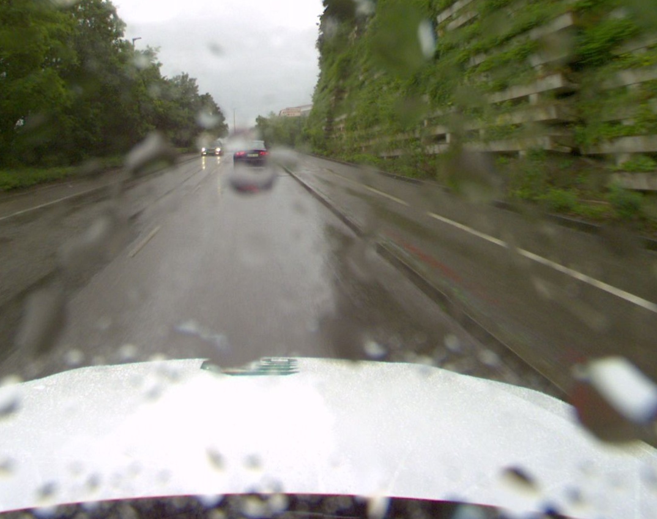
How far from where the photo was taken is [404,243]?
25.6 ft

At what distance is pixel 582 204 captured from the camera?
10.3 meters

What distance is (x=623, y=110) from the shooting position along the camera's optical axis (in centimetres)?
1057

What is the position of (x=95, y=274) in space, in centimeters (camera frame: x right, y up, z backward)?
(-260, -17, -645)

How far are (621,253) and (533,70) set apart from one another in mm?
6856

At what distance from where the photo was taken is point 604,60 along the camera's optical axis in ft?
38.2

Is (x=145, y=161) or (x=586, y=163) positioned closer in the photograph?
(x=586, y=163)

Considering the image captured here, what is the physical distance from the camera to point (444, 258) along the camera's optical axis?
22.7 ft

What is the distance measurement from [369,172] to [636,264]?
14514 mm

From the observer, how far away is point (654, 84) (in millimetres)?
9831

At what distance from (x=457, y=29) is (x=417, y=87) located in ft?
7.97

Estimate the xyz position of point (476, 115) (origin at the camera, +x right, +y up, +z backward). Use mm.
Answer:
(3637, 3614, -15200)

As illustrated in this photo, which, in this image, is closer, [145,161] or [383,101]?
[383,101]

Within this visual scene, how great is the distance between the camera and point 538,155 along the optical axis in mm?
11262

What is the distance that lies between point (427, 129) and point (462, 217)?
973cm

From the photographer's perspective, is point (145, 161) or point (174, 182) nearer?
point (174, 182)

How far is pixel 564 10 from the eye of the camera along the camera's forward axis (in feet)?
38.2

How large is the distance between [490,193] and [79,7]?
20.1 metres

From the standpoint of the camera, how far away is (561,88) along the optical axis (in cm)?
1201

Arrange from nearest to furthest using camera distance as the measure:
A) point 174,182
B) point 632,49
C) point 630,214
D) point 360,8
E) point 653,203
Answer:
point 630,214, point 653,203, point 632,49, point 174,182, point 360,8

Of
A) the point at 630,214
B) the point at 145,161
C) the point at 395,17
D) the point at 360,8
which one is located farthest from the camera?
the point at 360,8

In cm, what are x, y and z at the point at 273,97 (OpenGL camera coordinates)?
(-578, 1652, -5943)

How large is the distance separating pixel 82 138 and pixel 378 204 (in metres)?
19.1
